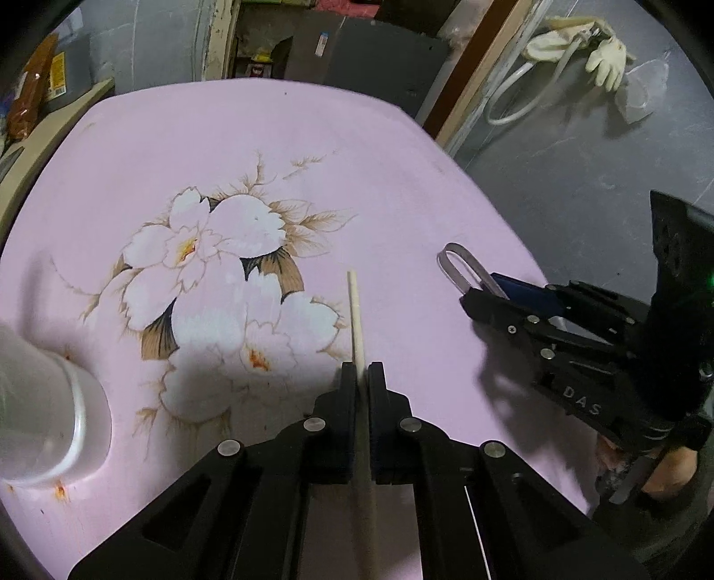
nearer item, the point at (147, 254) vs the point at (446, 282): The point at (147, 254)
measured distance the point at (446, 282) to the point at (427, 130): 88 cm
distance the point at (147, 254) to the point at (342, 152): 18 cm
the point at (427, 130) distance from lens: 81 cm
